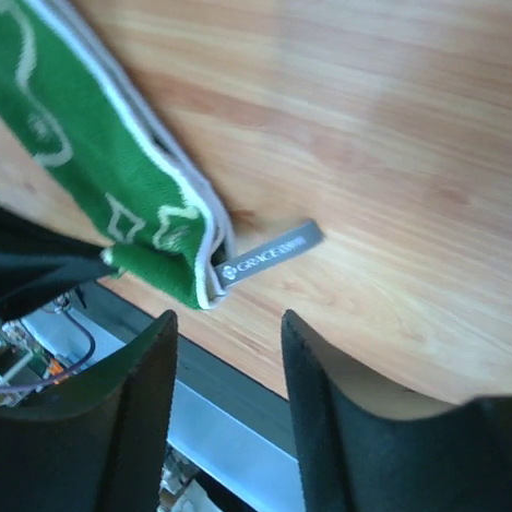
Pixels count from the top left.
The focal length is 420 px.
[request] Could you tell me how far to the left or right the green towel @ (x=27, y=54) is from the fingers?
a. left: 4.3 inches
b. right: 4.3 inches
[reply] a
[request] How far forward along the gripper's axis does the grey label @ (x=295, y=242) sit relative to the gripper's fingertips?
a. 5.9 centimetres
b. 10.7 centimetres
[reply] a
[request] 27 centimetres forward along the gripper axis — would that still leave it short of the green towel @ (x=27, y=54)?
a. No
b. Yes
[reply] a
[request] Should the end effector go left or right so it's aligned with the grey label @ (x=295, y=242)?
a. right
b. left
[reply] a
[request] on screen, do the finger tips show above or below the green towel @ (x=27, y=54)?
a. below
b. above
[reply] a
